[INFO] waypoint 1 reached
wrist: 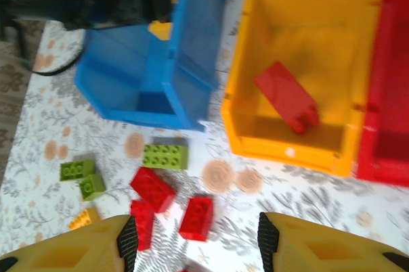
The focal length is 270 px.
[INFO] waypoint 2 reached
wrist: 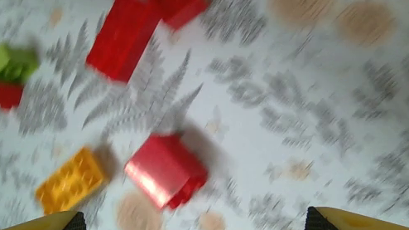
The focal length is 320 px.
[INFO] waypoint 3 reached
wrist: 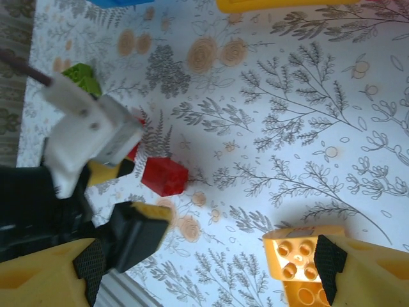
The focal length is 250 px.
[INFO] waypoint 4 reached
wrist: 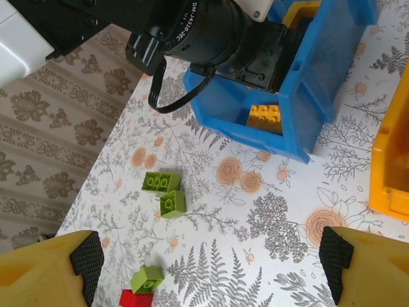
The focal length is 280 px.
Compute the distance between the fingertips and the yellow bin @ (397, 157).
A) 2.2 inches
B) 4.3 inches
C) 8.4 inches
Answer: C)
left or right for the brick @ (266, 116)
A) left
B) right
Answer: B)
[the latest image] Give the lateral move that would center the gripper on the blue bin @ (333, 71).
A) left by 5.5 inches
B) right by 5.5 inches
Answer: B)
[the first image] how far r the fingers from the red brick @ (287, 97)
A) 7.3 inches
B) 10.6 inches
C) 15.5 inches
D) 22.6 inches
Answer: A)
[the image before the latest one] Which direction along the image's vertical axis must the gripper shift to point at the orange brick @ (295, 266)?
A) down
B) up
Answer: A)
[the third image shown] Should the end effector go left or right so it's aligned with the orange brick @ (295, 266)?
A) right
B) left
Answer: A)
